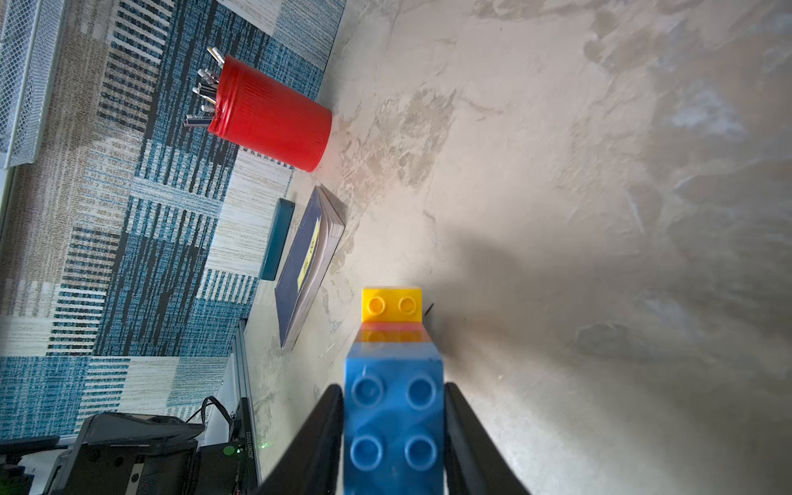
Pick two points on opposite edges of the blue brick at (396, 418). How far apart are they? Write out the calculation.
True span ≈ 2.9 cm
Edge pixels: (345, 418), (443, 418)
Span in pixels = 443 - 345 = 98 px
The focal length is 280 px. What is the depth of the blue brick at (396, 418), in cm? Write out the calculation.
Distance = focal length · true span / span in pixels = 280 · 2.9 / 98 = 8.3 cm
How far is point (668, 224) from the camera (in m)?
0.109
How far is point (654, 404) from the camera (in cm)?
10.1
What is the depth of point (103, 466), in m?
0.224
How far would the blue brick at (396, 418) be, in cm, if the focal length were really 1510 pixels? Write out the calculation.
Distance = focal length · true span / span in pixels = 1510 · 2.9 / 98 = 44.7 cm
